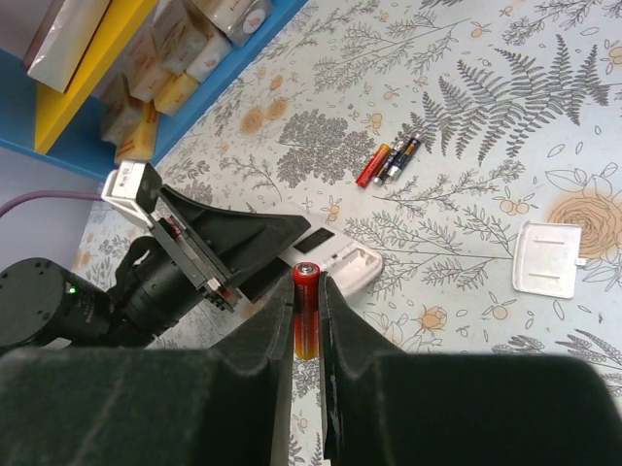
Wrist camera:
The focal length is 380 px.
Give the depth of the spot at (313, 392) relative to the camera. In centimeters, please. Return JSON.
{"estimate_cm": 33.1}
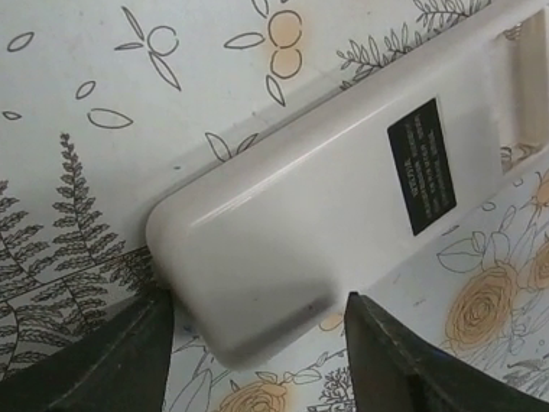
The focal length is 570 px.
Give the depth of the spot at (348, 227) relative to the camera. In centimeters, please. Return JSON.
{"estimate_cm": 14.9}
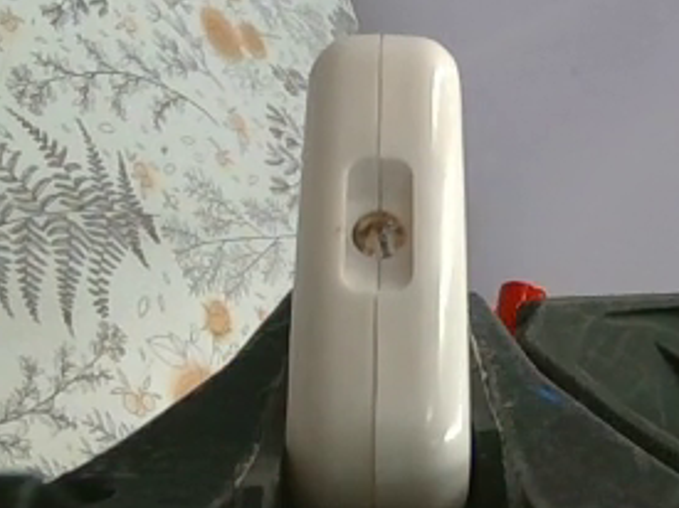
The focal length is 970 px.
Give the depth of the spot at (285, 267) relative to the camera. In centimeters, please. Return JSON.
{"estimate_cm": 57.3}
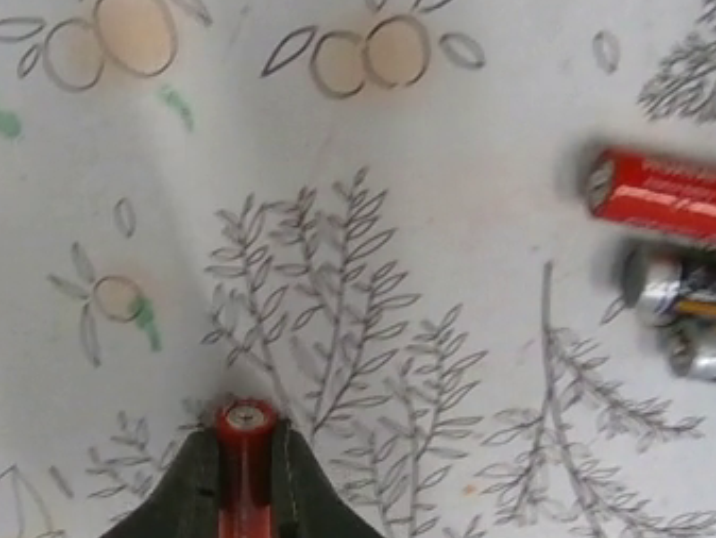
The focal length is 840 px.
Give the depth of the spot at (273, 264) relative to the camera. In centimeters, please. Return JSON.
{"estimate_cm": 13.3}
